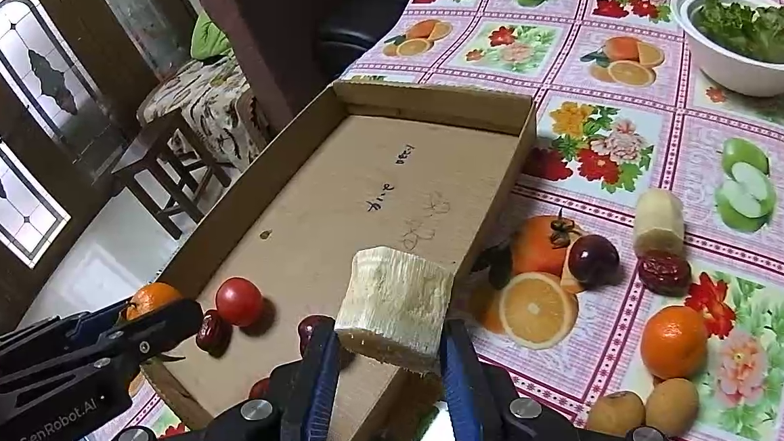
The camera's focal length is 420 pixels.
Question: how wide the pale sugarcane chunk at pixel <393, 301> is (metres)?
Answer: 0.029 metres

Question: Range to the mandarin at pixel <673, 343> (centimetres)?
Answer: 15.1 centimetres

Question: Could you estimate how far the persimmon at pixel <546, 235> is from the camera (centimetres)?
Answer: 24.9 centimetres

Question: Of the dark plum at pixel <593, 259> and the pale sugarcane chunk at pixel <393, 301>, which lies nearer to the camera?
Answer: the pale sugarcane chunk

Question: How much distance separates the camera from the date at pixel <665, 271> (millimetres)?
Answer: 186 millimetres

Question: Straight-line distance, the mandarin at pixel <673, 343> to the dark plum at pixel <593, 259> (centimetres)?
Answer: 6.8 centimetres

